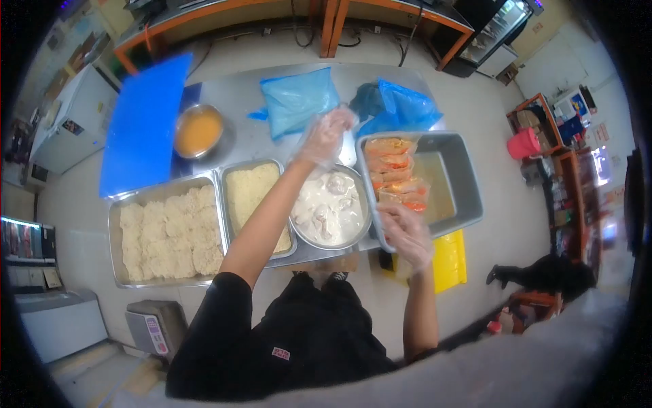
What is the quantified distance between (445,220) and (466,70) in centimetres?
251.2

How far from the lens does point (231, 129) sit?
2.196 feet

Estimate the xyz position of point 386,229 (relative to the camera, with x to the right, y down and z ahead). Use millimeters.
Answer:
(127, 53, 396)

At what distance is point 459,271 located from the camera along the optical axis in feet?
3.102

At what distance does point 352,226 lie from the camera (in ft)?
1.897

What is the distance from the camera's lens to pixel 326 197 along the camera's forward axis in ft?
1.893

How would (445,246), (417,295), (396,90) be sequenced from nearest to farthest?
1. (417,295)
2. (396,90)
3. (445,246)

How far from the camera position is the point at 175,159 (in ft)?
2.021

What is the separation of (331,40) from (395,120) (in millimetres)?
1471

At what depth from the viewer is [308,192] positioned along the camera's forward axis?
56.7cm

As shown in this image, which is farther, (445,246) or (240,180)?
(445,246)

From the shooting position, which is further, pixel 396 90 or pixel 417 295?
pixel 396 90

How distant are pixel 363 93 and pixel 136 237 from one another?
1.015 metres

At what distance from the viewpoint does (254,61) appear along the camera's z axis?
5.587 feet

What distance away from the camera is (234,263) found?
33.2 centimetres

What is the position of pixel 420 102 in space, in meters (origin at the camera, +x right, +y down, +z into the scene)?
(0.337, -0.340, 0.600)

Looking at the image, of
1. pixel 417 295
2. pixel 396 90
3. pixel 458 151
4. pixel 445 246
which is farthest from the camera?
pixel 445 246

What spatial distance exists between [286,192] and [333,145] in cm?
11.6

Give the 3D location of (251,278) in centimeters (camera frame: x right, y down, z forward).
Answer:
(-12.9, 14.0, 35.4)

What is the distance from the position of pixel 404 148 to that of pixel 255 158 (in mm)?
484

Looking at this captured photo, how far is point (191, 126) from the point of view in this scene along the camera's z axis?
566 mm

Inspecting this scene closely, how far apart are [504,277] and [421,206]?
7.139ft
